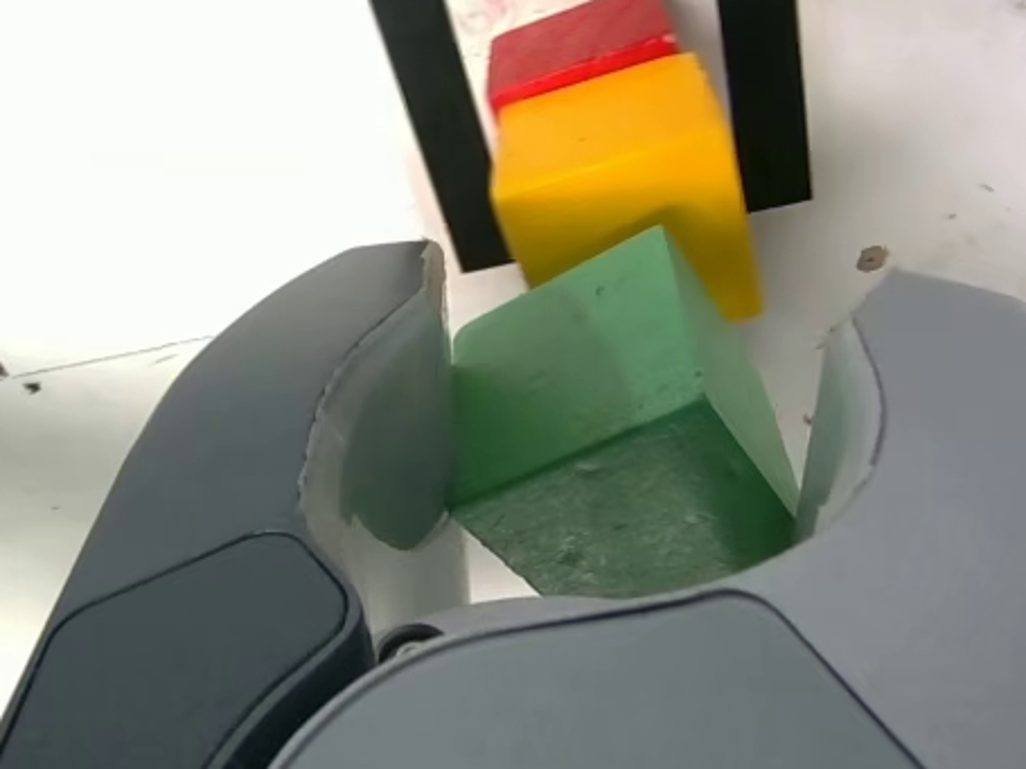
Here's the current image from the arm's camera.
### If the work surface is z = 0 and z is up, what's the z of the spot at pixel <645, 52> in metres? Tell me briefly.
Relative to the work surface, the height of the spot at pixel <645, 52> is 0.04 m.

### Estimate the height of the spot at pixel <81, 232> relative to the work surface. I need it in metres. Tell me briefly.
Measured up from the work surface, the spot at pixel <81, 232> is at 0.00 m.

